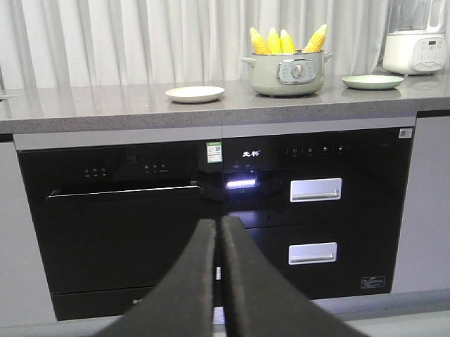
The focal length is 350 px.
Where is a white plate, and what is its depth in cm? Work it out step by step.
Location: (213, 94)
Edges: (167, 95), (223, 93)
Size in pixels = sqrt((223 - 167)^2 + (95 - 93)^2) = 56 px
True size ≈ 17.4 cm
Depth = focal length * true size / size in pixels = 350 * 17.4 / 56 = 108.7 cm
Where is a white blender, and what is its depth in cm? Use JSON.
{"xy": [416, 45], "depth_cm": 138.3}
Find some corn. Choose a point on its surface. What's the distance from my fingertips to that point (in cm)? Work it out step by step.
Where the fingertips would meet: at (217, 240), depth ≈ 12.0 cm
Corn: at (258, 41), depth ≈ 113.1 cm
Forward = object depth - fingertip depth = 113.1 - 12.0 = 101.1 cm
Right of the fingertips ≈ 13.4 cm
Down from the fingertips ≈ -39.3 cm
Straight-line distance = sqrt(forward^2 + right^2 + down^2) = sqrt(101.1^2 + 13.4^2 + (-39.3)^2) = 109.3 cm
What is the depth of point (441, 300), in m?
1.31
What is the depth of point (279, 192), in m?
1.10
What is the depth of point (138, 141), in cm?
101.4
